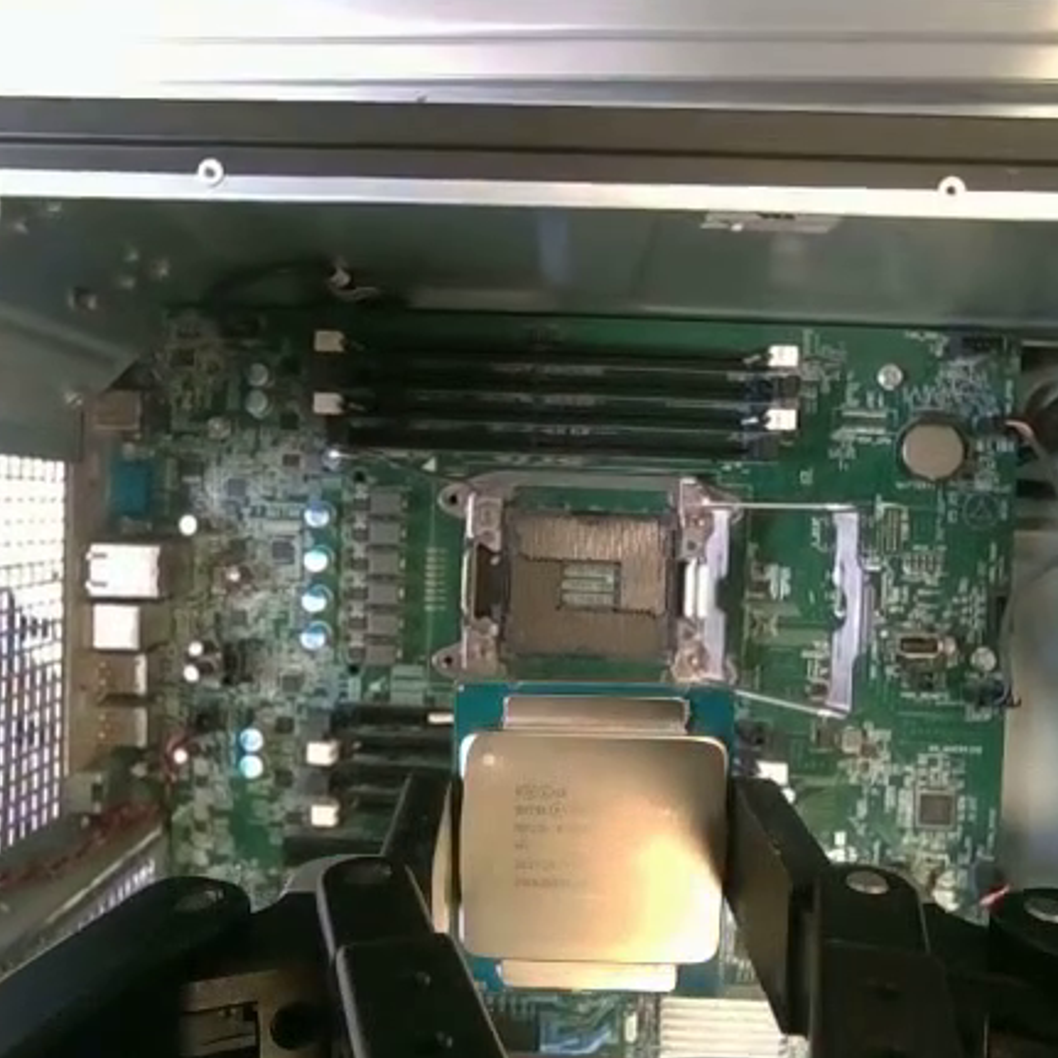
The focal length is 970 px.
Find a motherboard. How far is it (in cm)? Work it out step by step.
Location: (445, 526)
Edges: (152, 666), (1003, 702)
Apparent span = √((1003 − 152)² + (702 − 666)²) = 852 px
Actual span ≈ 28.9 cm
Distance = focal length × actual span ÷ apparent span = 970 × 28.9 ÷ 852 = 32.9 cm
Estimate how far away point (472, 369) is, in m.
0.330
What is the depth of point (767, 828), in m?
0.128
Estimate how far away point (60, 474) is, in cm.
29.9
